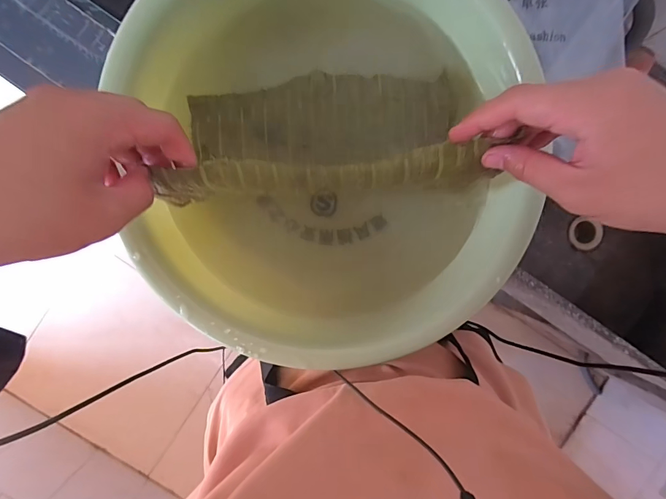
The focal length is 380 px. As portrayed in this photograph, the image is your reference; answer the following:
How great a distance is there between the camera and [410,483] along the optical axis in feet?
0.732

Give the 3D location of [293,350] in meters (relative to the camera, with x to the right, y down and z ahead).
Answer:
(-0.032, 0.082, 0.308)

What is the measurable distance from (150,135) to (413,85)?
241 mm

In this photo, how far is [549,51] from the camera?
389 millimetres

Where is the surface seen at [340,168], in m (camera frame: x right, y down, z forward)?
(0.005, -0.056, 0.261)

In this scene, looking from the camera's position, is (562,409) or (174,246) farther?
(562,409)

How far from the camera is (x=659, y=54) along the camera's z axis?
24.60 inches

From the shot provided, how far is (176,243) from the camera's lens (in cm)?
32.8

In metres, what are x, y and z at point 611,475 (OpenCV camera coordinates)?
(0.948, 0.771, 1.289)

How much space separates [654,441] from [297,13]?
156.1cm

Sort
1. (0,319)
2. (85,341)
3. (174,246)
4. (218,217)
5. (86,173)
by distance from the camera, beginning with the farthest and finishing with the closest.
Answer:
(85,341)
(0,319)
(218,217)
(174,246)
(86,173)

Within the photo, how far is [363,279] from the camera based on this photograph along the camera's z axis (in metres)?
0.386

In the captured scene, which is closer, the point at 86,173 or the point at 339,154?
the point at 86,173

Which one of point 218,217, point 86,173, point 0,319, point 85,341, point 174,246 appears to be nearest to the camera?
point 86,173

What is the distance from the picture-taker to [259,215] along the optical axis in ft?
1.266

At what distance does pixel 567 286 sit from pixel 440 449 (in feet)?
2.605

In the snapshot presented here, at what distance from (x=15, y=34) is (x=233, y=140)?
0.274 metres

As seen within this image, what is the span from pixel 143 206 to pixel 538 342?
57.00 inches

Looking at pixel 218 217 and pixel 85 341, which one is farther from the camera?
pixel 85 341

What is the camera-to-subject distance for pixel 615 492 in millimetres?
1280

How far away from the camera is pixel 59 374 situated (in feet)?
4.495

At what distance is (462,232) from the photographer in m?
0.365

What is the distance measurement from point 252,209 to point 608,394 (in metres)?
1.500
